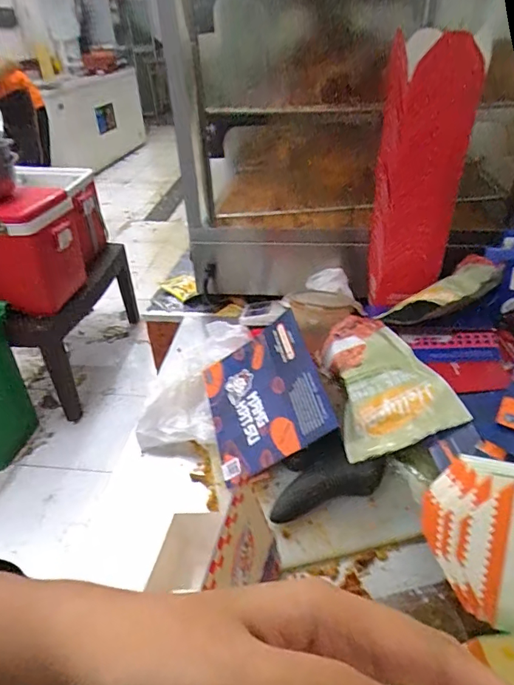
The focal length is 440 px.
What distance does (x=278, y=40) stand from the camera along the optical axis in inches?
34.89

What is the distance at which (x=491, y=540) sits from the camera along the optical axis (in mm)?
310

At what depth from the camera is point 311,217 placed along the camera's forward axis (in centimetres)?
84.2

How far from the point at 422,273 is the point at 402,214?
0.355ft

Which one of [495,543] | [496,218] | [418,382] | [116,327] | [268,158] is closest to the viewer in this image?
[495,543]

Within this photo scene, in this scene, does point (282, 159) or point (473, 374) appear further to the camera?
point (282, 159)

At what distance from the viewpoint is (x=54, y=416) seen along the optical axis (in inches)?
76.74

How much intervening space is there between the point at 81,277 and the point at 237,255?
1411 millimetres

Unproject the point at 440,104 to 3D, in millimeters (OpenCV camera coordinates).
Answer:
(238, -309, 575)

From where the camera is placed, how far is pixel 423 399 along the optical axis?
0.50m

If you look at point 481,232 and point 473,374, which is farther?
point 481,232

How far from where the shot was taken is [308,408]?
0.50 m

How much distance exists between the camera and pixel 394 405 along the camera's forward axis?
50.5 cm

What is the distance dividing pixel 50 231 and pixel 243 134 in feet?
3.62

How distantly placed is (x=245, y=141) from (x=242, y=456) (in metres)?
0.61

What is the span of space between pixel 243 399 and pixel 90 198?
1.88 metres

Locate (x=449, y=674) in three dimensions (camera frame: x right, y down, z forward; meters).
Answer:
(0.057, 0.099, 0.132)

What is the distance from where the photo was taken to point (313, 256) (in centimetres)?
86.8

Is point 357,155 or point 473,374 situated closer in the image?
point 473,374

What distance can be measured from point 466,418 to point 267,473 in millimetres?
228

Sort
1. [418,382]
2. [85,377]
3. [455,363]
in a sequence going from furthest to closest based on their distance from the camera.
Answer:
[85,377]
[455,363]
[418,382]

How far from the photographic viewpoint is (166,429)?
59.2 cm

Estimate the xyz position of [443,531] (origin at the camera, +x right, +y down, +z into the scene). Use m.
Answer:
(0.146, 0.148, 0.346)
